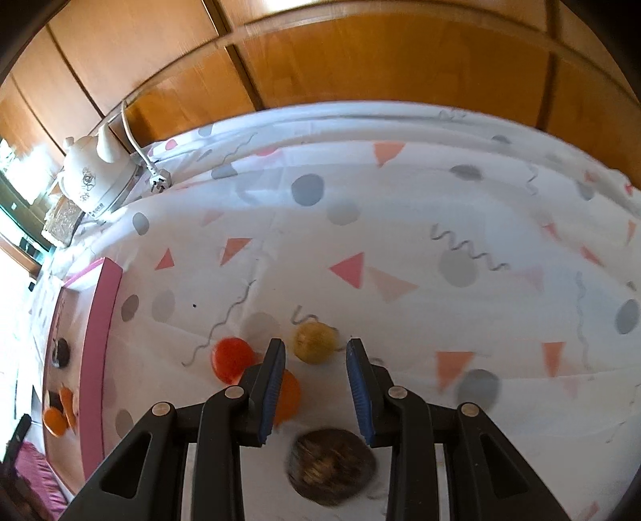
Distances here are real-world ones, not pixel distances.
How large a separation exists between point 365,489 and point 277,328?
0.12 m

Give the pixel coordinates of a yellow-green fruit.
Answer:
(315, 343)

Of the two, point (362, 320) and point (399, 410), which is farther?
point (362, 320)

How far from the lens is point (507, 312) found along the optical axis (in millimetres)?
130

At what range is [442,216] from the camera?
0.17 m

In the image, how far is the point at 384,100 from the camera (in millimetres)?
233

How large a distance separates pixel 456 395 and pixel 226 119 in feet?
1.42

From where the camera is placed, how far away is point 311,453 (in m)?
0.10

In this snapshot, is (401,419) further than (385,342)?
No

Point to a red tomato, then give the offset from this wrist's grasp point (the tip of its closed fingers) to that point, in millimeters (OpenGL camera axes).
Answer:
[231, 360], offset (-52, -12, -10)

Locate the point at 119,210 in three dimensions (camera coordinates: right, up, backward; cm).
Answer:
(-29.3, 10.4, -27.2)

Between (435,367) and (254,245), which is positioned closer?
(435,367)

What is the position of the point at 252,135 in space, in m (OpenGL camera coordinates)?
(-0.083, 0.189, -0.275)

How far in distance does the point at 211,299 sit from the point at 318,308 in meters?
0.09

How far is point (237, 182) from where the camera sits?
223 millimetres

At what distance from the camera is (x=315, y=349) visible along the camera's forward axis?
0.14 metres

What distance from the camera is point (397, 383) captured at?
0.430ft

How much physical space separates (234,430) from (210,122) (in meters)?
0.42

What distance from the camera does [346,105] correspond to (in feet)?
0.79
